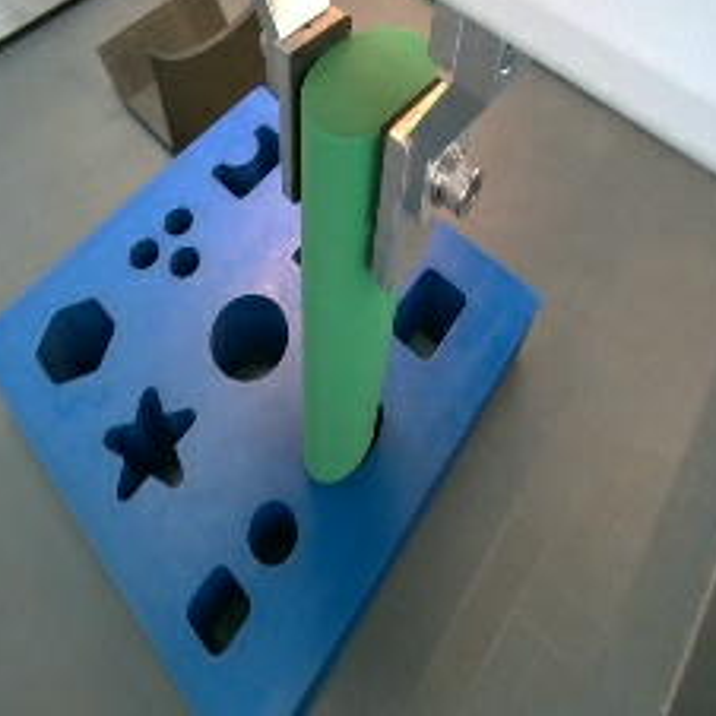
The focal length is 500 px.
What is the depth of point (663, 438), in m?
0.293
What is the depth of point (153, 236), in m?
0.307
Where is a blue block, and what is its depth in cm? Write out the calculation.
Location: (153, 375)
Edge pixels: (56, 270), (407, 532)
Span in pixels = √((407 - 56)² + (532 - 270)²) = 438 px
Real span ≈ 22.9 cm
Distance = focal length · real span / span in pixels = 500 · 22.9 / 438 = 26.1 cm
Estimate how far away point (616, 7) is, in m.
0.066
